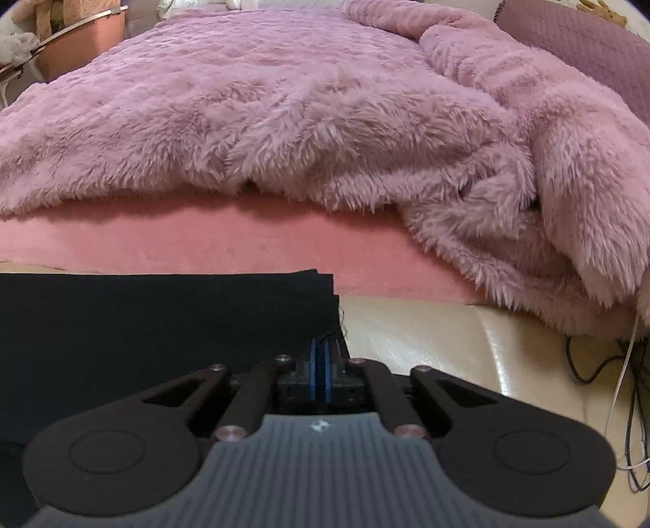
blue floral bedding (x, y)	blue floral bedding not visible
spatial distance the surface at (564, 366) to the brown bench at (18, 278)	not in frame
